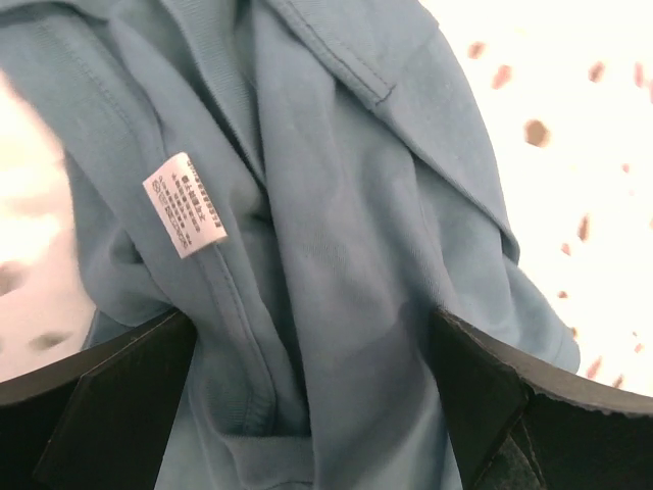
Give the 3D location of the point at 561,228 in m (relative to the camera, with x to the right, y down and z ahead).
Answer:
(0.136, -0.012, 0.235)

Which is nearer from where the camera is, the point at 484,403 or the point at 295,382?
the point at 484,403

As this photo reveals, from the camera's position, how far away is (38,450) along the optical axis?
6.7 cm

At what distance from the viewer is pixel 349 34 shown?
150mm

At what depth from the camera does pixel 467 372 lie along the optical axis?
106 mm

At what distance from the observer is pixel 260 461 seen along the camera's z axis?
14.8cm

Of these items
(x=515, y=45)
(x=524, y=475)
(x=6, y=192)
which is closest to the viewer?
(x=524, y=475)

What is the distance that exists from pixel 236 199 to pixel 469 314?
0.338ft

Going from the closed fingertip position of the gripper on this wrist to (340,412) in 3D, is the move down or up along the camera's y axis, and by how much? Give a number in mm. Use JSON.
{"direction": "down", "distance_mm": 34}

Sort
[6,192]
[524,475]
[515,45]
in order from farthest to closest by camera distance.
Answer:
[515,45] → [6,192] → [524,475]

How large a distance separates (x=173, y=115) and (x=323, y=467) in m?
0.13

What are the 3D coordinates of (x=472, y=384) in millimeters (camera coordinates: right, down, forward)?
(36, 35, 103)

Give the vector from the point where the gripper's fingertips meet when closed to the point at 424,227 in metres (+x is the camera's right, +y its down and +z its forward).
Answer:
(0.042, -0.032, 0.000)

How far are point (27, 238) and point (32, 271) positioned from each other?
0.036 ft

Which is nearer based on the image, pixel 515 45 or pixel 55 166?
pixel 55 166

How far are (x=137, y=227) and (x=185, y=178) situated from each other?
0.02 m

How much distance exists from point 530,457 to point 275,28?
14.6 centimetres

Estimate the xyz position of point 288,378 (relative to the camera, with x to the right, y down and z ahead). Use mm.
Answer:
(-16, 47, 145)

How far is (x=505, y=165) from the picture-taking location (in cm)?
21.2

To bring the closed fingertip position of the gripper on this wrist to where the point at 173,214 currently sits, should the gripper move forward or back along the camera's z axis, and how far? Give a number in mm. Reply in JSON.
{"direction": "back", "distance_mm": 27}

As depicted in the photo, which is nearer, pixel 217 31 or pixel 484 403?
pixel 484 403

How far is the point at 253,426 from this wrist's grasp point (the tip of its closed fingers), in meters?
0.05

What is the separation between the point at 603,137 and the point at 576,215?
0.170 ft

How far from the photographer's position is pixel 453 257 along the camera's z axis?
0.544ft

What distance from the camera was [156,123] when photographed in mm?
123

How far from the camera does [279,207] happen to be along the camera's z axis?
0.13m

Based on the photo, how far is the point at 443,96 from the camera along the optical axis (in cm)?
16.8
